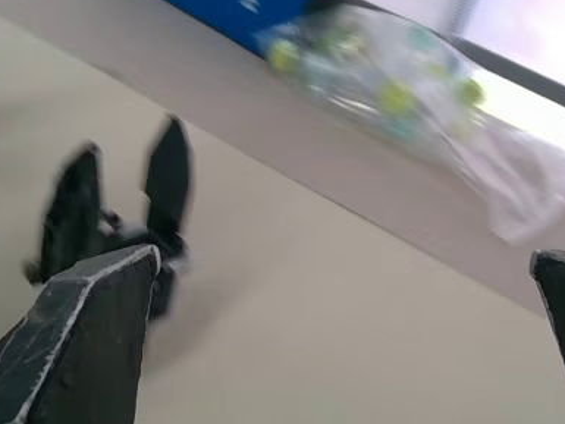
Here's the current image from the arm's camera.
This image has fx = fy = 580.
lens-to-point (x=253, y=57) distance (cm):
69.2
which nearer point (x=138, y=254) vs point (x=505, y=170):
point (x=138, y=254)
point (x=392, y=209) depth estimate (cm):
50.9
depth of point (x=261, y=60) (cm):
69.2
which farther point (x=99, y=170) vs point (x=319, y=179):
point (x=319, y=179)
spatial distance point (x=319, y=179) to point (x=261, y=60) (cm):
24.1
